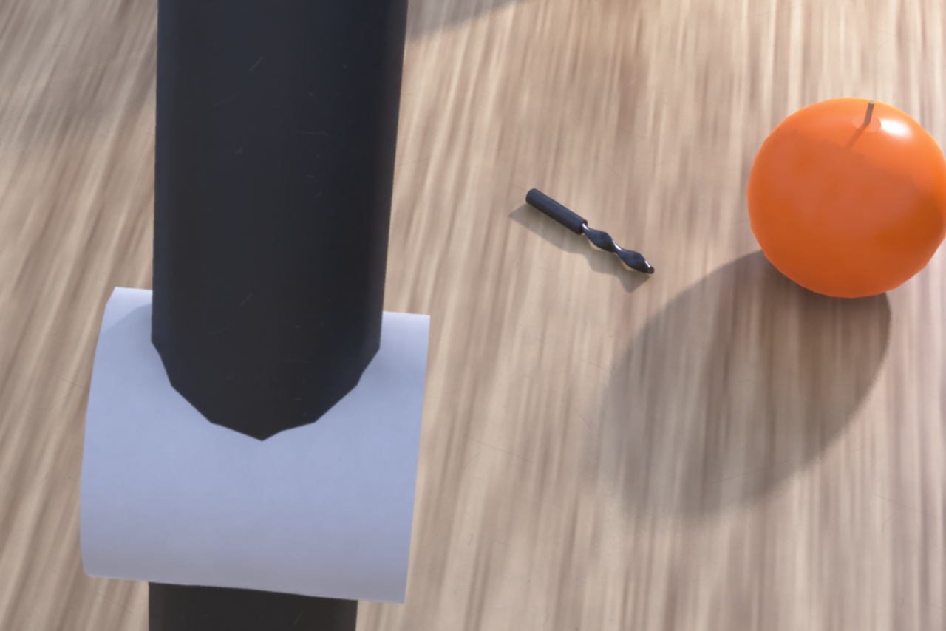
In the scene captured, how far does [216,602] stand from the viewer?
2.191 ft

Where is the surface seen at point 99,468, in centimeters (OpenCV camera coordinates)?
(-9.5, 3.9, 62.9)

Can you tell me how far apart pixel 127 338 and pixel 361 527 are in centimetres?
7.8

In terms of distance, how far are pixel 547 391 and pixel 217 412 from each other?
0.333 meters

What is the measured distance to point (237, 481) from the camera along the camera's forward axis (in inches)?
24.80

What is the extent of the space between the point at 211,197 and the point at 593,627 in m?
0.316

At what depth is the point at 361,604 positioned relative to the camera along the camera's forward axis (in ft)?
2.812

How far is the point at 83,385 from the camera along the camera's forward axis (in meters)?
0.928

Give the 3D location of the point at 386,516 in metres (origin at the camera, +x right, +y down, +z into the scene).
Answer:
(-0.022, 0.052, 0.632)

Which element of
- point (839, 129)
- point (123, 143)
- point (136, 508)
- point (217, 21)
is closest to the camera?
point (217, 21)

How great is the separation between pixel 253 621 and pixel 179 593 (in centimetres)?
2.2

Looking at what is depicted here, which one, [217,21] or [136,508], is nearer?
[217,21]

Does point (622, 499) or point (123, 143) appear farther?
point (123, 143)

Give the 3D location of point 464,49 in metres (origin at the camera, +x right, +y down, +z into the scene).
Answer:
(-0.004, -0.120, 1.113)

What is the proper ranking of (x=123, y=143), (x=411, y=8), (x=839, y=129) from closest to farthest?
(x=839, y=129) → (x=123, y=143) → (x=411, y=8)

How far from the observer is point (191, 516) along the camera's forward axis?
63.3 centimetres

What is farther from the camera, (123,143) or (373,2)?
(123,143)

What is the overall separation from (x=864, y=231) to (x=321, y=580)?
37.6 centimetres

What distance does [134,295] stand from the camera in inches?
25.93

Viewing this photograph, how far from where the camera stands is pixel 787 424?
0.944 m

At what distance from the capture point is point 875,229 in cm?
95.4

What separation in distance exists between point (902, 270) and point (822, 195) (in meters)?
0.047

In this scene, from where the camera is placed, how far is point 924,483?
926 millimetres
